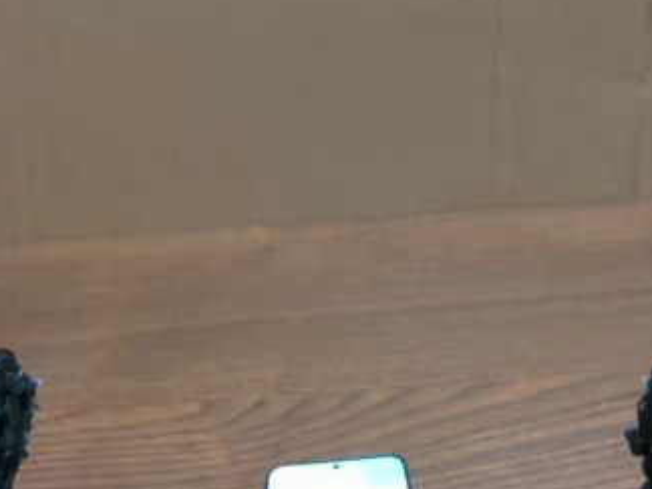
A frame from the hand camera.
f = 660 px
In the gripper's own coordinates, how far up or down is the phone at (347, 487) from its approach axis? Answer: Down by 9.1 inches.
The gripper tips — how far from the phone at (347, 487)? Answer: 11.0 inches.
